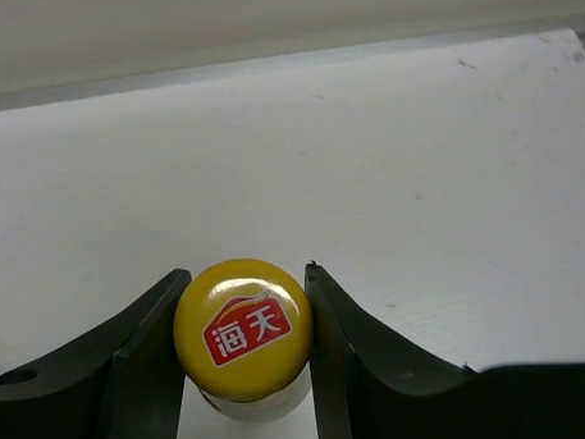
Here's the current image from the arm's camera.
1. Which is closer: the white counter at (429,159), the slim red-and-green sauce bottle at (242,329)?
It looks like the slim red-and-green sauce bottle is nearer.
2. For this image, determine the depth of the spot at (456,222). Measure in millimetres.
Roughly 387 millimetres.
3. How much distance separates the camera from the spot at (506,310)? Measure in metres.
Roughly 0.361 metres from the viewpoint.
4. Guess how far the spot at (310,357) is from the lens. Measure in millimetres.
128 millimetres or so.
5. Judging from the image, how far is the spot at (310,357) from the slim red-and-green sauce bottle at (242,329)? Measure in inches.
Around 1.0 inches, point to point.
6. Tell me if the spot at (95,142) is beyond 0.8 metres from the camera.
No
